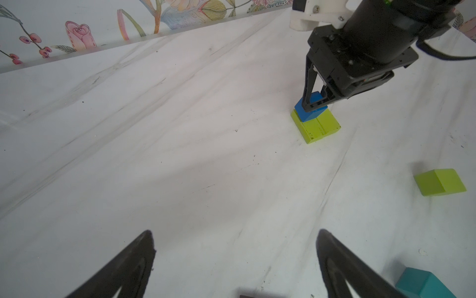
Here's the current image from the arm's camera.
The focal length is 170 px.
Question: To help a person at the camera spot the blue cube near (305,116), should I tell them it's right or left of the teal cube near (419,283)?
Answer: Left

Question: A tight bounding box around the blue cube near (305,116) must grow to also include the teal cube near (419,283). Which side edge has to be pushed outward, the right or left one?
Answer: Right

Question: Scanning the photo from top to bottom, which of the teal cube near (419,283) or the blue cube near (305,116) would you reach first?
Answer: The blue cube

